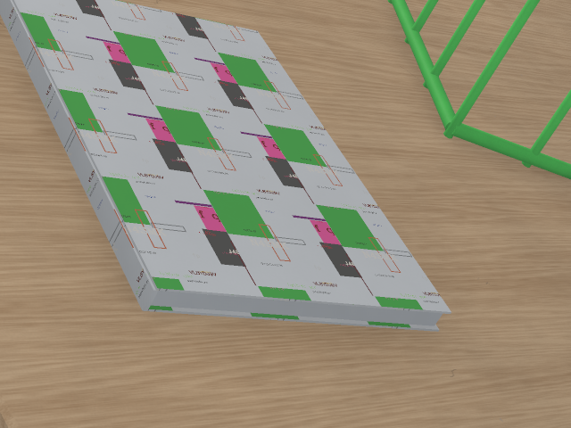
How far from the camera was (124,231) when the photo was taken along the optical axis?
491 millimetres

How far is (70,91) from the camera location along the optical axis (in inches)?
21.62

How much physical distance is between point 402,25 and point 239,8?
12.0 centimetres

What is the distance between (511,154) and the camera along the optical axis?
2.370 feet

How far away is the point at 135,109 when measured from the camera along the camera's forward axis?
22.12 inches

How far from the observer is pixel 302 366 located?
1.617 ft

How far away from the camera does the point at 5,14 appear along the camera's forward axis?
591 millimetres

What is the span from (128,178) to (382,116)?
0.692 feet

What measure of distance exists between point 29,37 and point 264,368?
0.18m

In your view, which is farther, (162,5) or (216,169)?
(162,5)

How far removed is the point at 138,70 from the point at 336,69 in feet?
0.51

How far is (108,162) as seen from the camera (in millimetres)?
520

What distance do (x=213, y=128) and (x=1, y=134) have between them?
0.10 m

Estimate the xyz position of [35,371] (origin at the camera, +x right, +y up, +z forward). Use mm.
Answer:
(-76, -48, 426)

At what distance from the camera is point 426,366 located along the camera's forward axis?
53.1 centimetres

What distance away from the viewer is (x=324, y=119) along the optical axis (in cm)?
66.2

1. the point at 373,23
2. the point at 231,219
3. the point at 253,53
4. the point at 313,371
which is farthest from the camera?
the point at 373,23

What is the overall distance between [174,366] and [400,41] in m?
0.38

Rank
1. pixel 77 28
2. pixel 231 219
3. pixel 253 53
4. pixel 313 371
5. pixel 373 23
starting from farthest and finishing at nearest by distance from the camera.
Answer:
pixel 373 23, pixel 253 53, pixel 77 28, pixel 231 219, pixel 313 371

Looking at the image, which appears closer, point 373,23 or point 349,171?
point 349,171

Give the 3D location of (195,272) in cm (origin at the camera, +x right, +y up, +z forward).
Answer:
(-3.1, -2.0, 48.9)

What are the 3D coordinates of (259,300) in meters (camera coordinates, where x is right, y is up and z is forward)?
(-0.009, -0.031, 0.500)

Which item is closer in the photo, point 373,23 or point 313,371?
point 313,371
